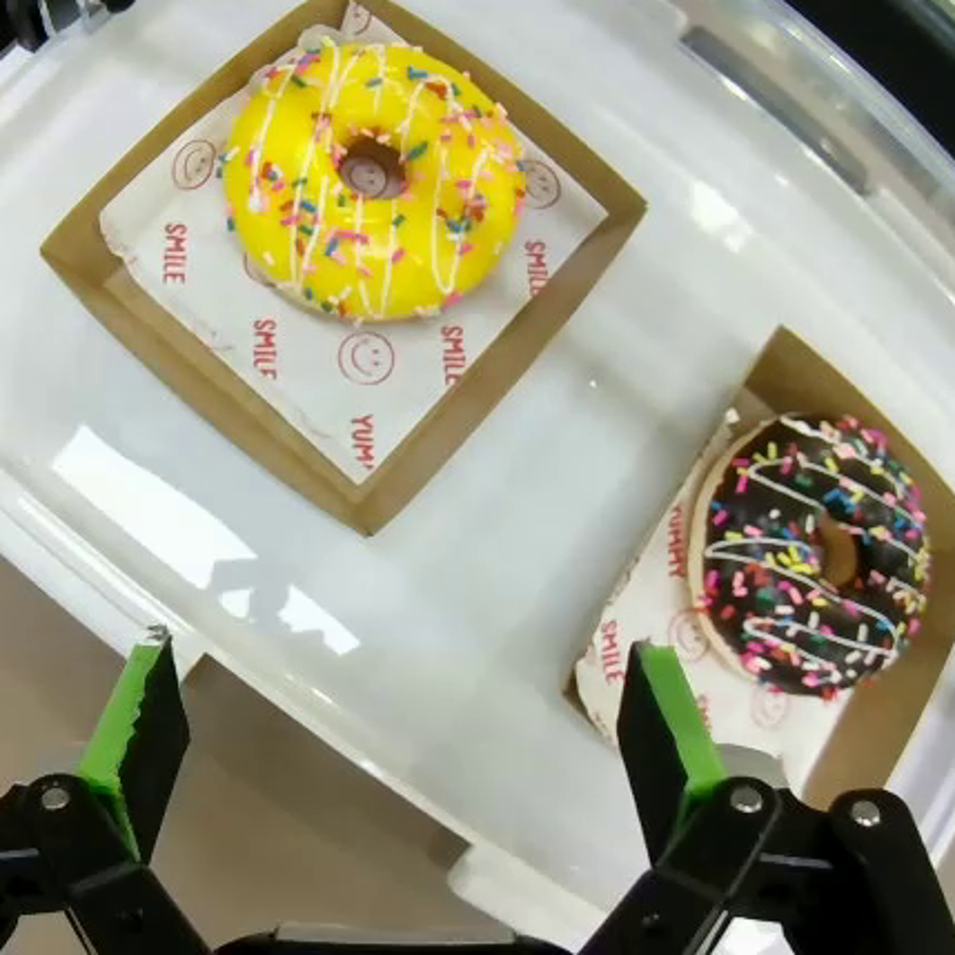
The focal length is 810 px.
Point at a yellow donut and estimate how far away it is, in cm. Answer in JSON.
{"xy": [352, 254], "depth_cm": 22.7}
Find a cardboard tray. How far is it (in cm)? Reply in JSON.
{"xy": [76, 248], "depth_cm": 22.9}
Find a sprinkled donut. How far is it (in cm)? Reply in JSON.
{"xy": [809, 566], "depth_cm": 21.9}
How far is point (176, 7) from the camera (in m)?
0.264
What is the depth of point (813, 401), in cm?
24.0
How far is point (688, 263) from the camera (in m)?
0.274
